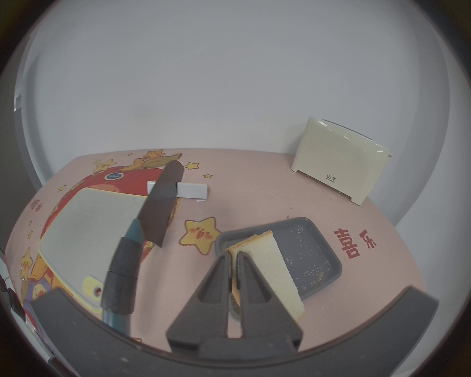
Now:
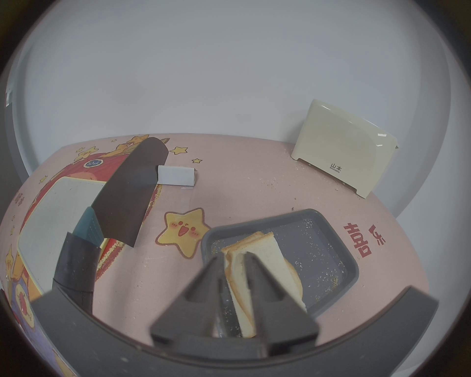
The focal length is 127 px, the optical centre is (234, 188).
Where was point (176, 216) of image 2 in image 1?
[194, 223]
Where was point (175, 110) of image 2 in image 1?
[186, 128]
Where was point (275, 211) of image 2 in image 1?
[273, 219]
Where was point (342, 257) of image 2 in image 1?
[328, 257]
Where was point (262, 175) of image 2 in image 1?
[263, 187]
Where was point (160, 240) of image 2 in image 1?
[182, 241]
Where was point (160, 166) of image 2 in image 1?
[178, 183]
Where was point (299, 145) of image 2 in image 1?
[298, 159]
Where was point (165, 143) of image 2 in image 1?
[179, 159]
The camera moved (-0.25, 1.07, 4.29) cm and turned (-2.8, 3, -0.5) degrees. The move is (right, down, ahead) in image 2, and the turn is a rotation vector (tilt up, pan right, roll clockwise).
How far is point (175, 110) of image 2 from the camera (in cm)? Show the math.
Match in image 1: (186, 128)
Lens distortion: too large to triangulate
Estimated depth ~ 31.4 cm
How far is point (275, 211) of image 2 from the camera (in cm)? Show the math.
Match in image 1: (273, 219)
Lens distortion: small
Without the rotation = (273, 219) rotated by (2.8, -3, 0.5) degrees = (265, 212)
Parallax in x = 265 - 275 = -10 px
Pixels from centre = 265 - 234 = 31 px
Depth = (focal length * move right - pixels from centre * move ahead) / parallax = (127 * (-0.25) - 31 * 4.29) / (-10) = (-31.75 - 132.99) / (-10) = -164.74 / (-10) = 16.5 cm
